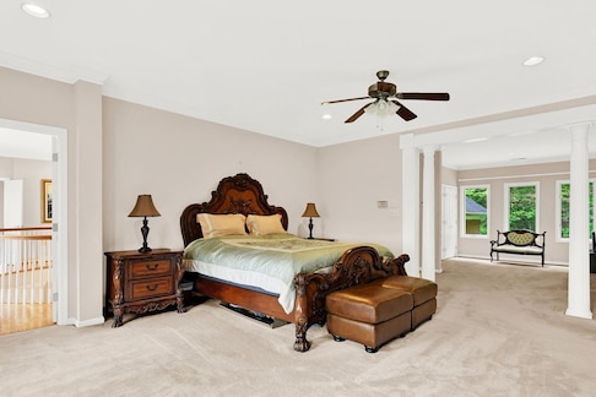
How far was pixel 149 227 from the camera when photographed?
442cm

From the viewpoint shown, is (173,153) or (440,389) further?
(173,153)

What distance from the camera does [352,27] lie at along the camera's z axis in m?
2.81

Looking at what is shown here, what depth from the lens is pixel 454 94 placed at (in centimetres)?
429

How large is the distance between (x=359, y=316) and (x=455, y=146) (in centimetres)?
563

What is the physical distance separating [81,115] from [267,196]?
3.06 metres

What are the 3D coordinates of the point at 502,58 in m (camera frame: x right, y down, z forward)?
(1.90, -1.30, 3.36)

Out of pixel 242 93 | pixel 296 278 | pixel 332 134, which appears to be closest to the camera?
pixel 296 278

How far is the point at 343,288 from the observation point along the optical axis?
3.49 m

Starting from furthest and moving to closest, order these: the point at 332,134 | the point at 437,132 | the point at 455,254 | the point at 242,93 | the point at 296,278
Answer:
the point at 455,254 > the point at 332,134 > the point at 437,132 > the point at 242,93 > the point at 296,278

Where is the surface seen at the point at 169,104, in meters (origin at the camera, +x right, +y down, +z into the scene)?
(-1.70, -1.23, 4.65)

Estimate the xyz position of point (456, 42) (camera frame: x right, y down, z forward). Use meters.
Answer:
(1.34, -1.32, 3.05)

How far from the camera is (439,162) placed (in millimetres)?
7897

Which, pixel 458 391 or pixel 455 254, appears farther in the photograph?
pixel 455 254

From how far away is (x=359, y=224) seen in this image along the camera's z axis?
6254 mm

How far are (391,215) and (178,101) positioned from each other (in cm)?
370

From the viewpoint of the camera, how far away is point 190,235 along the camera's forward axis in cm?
486

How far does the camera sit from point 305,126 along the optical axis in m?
5.82

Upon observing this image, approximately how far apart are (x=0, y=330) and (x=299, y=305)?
3.04 meters

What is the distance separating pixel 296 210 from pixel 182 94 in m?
2.97

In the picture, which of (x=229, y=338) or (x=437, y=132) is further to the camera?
(x=437, y=132)

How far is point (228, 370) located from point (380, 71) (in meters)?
3.05

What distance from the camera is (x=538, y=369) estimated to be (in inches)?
101
